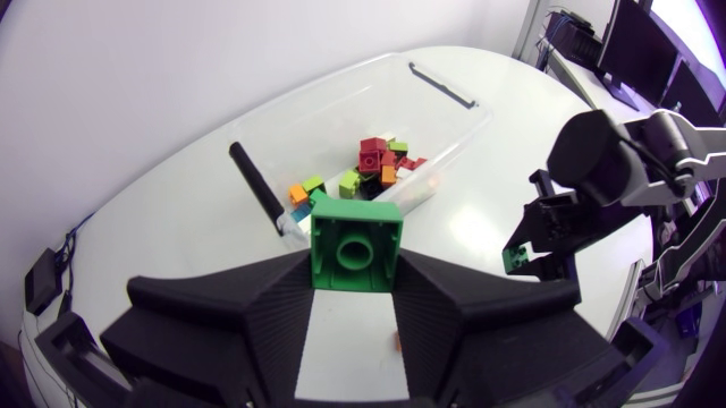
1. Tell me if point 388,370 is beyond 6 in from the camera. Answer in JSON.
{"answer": true}
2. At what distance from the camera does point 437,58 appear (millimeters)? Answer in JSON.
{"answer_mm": 693}
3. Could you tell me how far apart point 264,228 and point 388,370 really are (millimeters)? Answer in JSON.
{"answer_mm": 280}
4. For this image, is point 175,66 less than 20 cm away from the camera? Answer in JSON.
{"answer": false}
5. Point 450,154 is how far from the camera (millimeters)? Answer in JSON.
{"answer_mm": 245}
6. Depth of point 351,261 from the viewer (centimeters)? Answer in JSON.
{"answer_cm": 10.1}
